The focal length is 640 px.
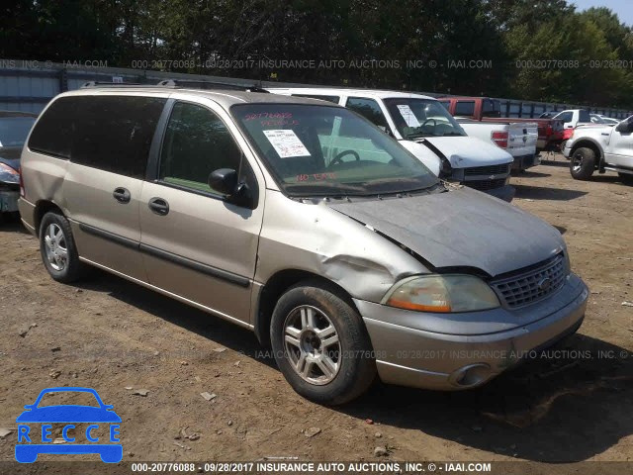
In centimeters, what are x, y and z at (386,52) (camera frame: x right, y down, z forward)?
(443, -1172, 4091)

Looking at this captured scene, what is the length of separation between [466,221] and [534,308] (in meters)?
0.67

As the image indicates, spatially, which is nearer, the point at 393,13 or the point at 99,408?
the point at 99,408

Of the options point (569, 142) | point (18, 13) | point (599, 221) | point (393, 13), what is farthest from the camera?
point (393, 13)

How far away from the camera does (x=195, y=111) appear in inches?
179

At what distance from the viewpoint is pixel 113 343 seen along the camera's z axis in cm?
463

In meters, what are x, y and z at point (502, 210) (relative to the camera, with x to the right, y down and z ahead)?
(1.27, -0.19, 4.39)

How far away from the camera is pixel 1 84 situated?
43.6 feet

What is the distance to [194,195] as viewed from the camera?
14.3ft

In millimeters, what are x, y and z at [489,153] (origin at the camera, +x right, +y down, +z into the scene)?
(2562, -1240, 9555)

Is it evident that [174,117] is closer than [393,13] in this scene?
Yes

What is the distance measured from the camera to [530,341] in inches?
139

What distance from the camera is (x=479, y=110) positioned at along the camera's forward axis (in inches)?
619

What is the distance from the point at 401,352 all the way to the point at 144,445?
1430 millimetres

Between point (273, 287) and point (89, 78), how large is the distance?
41.9 feet

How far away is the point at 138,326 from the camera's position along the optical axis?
16.3 ft

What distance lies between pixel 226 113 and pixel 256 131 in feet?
0.84

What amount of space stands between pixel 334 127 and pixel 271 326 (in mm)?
1689

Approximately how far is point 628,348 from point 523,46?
5996 cm

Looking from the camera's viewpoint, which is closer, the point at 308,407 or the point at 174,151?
the point at 308,407

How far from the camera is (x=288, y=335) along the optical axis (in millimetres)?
3893

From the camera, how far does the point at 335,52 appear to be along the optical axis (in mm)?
34688

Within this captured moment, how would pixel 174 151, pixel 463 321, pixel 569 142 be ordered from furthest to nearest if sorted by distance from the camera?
pixel 569 142, pixel 174 151, pixel 463 321
